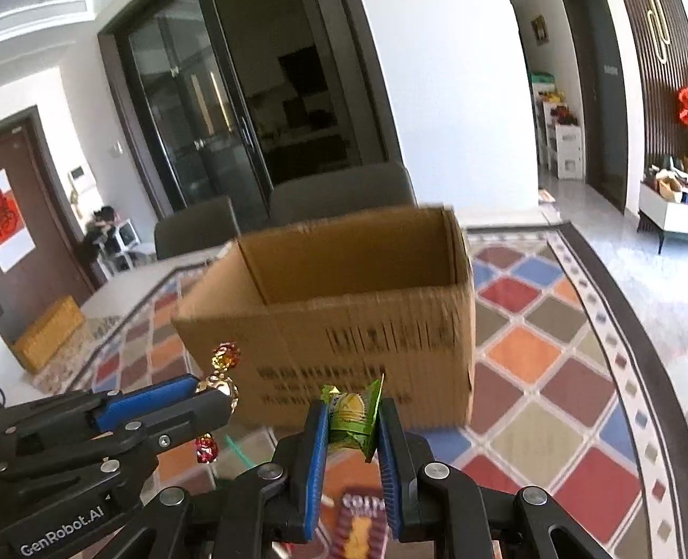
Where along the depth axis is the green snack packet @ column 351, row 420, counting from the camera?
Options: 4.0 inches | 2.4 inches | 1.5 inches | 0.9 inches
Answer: 4.0 inches
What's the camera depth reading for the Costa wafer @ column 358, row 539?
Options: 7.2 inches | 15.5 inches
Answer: 7.2 inches
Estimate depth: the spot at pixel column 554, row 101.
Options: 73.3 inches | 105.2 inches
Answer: 105.2 inches
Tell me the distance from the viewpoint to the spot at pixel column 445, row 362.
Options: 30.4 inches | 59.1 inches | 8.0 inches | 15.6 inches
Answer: 8.0 inches
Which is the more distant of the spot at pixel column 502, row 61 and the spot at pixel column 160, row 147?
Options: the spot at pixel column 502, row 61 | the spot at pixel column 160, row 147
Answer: the spot at pixel column 160, row 147
